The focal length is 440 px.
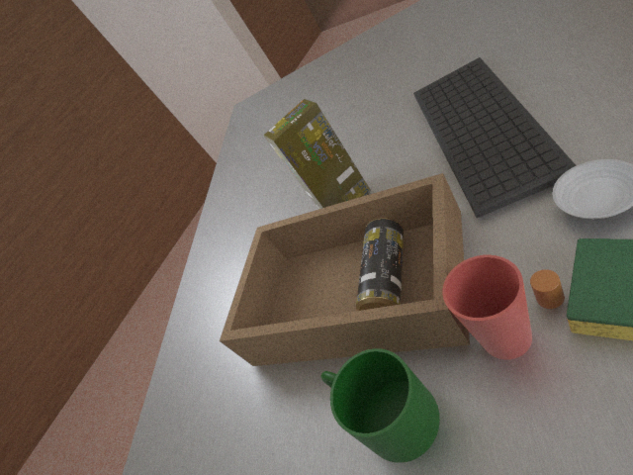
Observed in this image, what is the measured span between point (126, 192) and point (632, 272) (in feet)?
9.010

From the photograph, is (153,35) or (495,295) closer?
(495,295)

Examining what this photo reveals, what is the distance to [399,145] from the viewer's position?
768 millimetres

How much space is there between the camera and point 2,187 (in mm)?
2208

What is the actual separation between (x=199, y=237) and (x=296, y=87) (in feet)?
1.685

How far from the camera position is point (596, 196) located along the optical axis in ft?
1.647

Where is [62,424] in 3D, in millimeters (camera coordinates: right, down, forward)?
(-1357, 997, 2336)

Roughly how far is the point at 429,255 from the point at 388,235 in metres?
0.062

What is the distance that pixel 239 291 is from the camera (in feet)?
2.014

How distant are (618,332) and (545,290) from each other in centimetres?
6.8

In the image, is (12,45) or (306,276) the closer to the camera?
(306,276)

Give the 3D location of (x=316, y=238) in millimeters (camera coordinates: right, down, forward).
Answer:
(1, 2, 672)

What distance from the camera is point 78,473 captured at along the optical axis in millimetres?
2030

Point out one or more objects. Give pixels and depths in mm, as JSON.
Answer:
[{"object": "can", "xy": [381, 265], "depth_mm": 537}, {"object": "keyboard", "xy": [490, 139], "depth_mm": 639}, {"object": "box", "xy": [316, 155], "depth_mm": 652}, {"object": "mug", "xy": [380, 402], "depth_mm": 479}]

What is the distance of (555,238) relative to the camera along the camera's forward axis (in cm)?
49.9

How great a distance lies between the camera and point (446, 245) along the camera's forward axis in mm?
480

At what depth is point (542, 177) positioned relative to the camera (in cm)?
54.6

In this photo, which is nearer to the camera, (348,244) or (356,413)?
(356,413)
